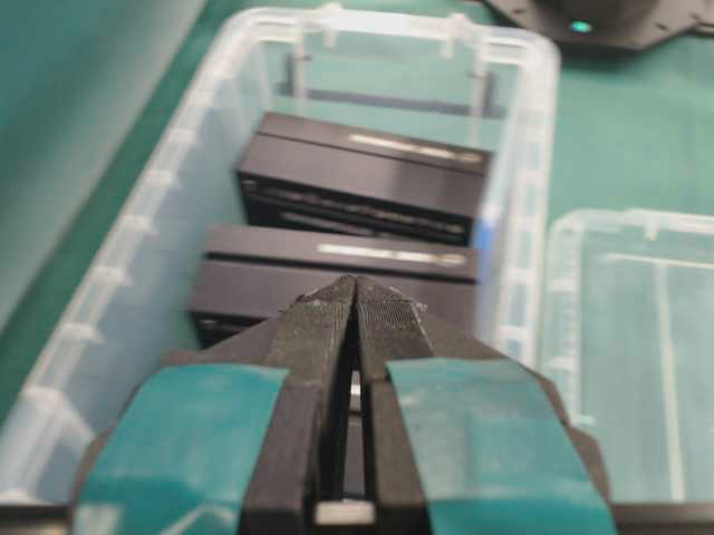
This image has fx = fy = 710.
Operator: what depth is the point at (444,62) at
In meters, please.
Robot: About 0.404 m from the camera.
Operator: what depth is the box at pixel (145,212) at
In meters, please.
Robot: About 0.319 m from the camera.
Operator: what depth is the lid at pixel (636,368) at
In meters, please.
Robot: About 0.445 m from the camera.
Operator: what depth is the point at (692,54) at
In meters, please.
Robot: About 0.643 m from the camera.
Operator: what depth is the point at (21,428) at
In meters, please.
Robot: About 0.255 m from the camera.
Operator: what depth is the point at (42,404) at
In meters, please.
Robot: About 0.262 m from the camera.
